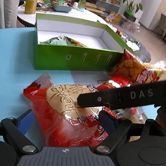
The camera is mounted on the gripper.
Question: Guess how far the white round table near (32, 17) is from the lens. Report lengths in meters.
Answer: 0.697m

Question: Is it the spot at pixel (19, 40) or the spot at pixel (135, 9) that's farther from the camera?
Answer: the spot at pixel (135, 9)

Question: Which of the spot at pixel (22, 0) and the spot at pixel (62, 26) is at the front, depth-wise?
Answer: the spot at pixel (62, 26)

Question: Can you tell how far the spot at pixel (39, 11) is from the camera? Report lengths in meters.
Answer: 0.792m

Question: Is distance camera to the spot at pixel (72, 120) smaller than 0.1m?
Answer: nope

Question: what depth is the spot at pixel (64, 112) at
Report lengths in meters.
Answer: 0.144m

